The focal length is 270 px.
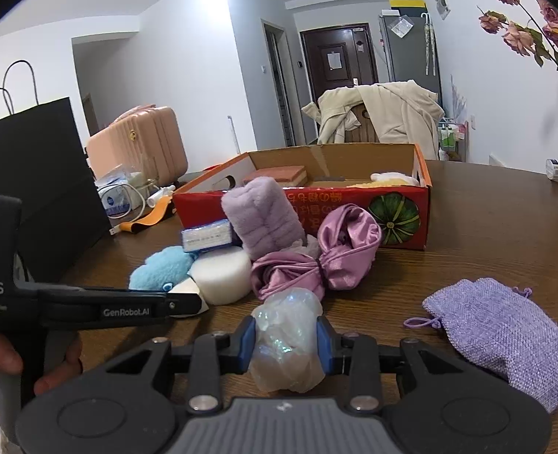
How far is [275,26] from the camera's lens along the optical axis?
322.3 cm

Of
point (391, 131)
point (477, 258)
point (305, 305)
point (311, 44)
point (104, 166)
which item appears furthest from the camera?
point (311, 44)

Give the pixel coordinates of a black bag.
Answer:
(45,183)

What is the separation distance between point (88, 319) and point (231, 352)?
0.288ft

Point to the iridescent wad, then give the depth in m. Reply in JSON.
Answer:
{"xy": [288, 334], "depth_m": 0.123}

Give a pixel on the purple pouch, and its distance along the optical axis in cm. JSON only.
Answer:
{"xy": [501, 327], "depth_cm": 12.1}

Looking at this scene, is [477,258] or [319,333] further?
[477,258]

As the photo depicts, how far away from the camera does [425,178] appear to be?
25.0cm

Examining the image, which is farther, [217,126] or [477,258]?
[217,126]

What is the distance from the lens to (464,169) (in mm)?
477

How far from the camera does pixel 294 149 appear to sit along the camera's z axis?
1.674 feet

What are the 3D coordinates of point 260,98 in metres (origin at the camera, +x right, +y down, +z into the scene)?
(-0.227, -1.531, 2.996)

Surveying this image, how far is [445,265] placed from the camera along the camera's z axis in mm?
236

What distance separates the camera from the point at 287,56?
3.675 metres

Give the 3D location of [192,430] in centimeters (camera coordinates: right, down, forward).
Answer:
(-1.8, 4.0, 4.2)

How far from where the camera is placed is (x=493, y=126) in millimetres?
1029

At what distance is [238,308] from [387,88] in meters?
1.097

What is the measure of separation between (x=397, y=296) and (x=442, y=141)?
1.788m

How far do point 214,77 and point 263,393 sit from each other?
317.1cm

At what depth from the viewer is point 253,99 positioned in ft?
9.339
